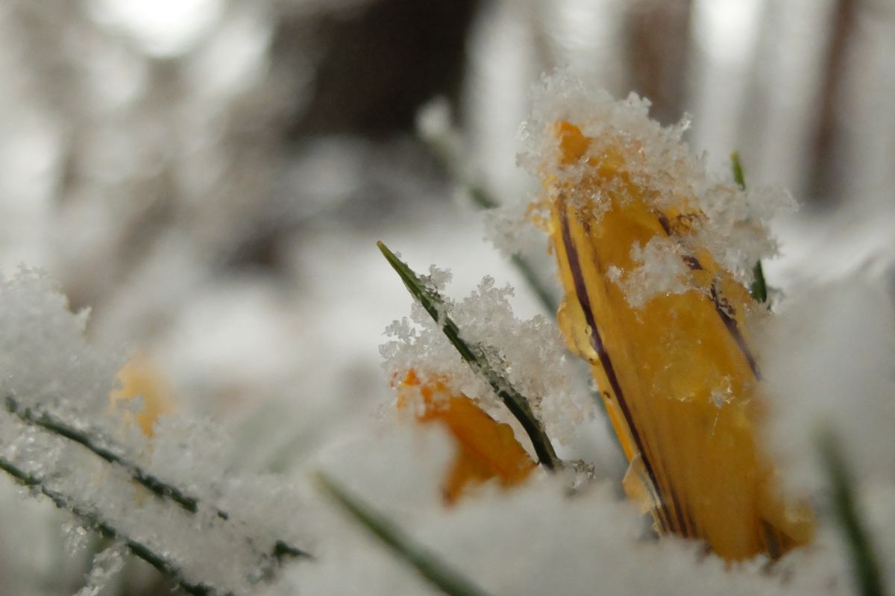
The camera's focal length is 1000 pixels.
Based on this photo, what's the distance between the clump of snow @ <648, 171> and the narrow green leaf @ <475, 359>? (in inches) Just the number. -> 0.6
How far is the spot at pixel <641, 200> away from the yellow petal @ <668, 358>? (in inches) Just the number. -> 0.4
Compute the depth of the narrow green leaf @ <475, 359> in camera coordinates. (in inches) Just the number. -> 2.2
